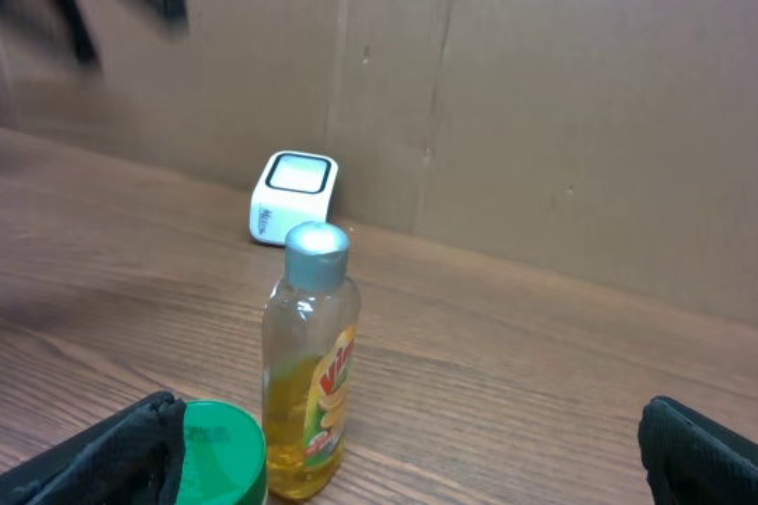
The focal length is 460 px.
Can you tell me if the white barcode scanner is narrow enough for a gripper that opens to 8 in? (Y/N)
Y

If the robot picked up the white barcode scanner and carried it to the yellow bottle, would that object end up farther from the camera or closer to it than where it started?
closer

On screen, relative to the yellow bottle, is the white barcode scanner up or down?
up

